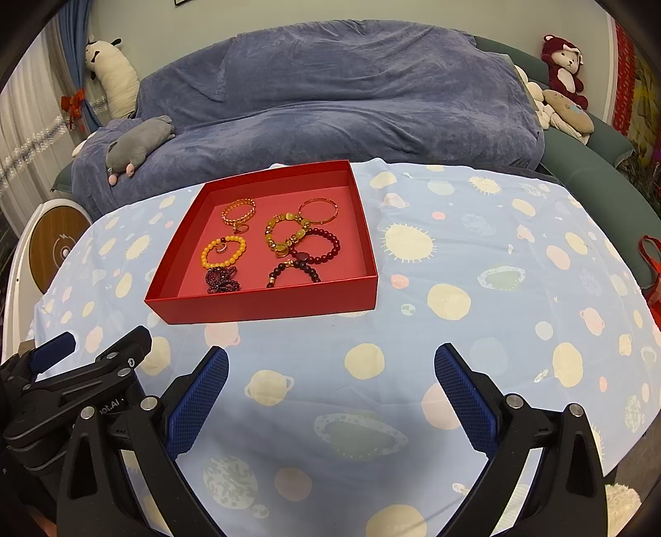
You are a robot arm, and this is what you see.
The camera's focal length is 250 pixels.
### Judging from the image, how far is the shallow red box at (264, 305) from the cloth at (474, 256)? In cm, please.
24.8 cm

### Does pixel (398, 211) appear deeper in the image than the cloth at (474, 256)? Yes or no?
yes

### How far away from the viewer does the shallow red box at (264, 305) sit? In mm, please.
232 mm

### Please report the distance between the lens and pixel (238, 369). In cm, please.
21.9 cm

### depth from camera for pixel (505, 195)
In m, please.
0.362 m

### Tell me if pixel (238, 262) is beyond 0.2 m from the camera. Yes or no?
yes

